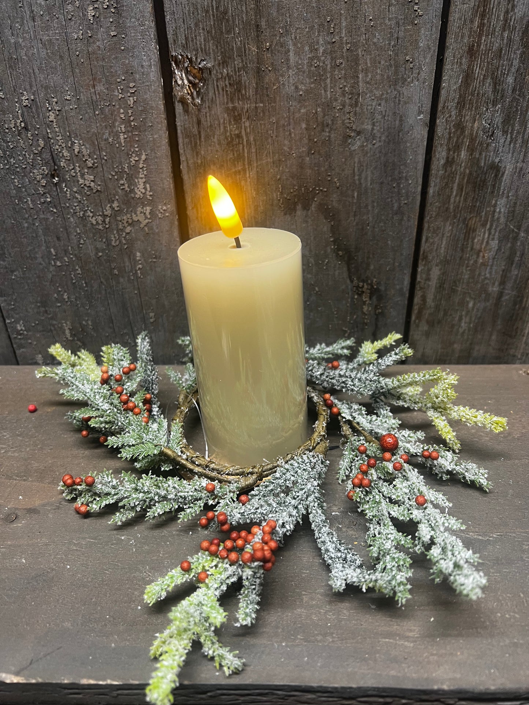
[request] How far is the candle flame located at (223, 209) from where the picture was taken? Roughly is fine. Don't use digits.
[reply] Forty centimetres.
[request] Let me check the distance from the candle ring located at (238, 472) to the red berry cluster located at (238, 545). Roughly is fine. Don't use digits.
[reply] Six centimetres.
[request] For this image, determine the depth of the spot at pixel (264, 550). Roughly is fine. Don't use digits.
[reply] Thirty-six centimetres.
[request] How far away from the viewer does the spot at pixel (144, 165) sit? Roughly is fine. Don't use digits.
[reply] Forty-nine centimetres.
